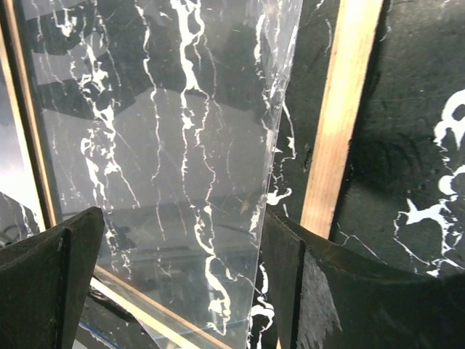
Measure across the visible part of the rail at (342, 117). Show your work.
Actual span ≈ 1.8 cm
Edges: (320, 112), (355, 120)
Apparent span = √((355 - 320)² + (120 - 112)²) = 36 px
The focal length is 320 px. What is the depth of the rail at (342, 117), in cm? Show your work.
Depth = focal length · actual span / apparent span = 320 · 1.8 / 36 = 16.0 cm
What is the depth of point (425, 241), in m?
0.165
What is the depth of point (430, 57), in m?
0.138
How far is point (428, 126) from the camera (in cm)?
14.7
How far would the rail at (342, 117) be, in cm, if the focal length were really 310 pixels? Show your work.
Depth = focal length · actual span / apparent span = 310 · 1.8 / 36 = 15.5 cm
